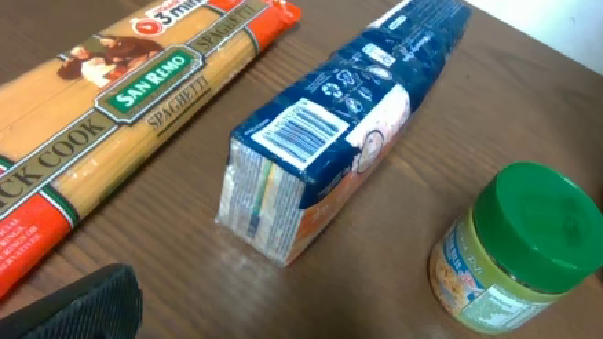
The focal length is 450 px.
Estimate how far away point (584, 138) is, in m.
0.452
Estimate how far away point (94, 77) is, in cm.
26.1
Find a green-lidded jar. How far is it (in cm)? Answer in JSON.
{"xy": [515, 254], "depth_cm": 21.5}
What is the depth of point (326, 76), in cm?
26.1
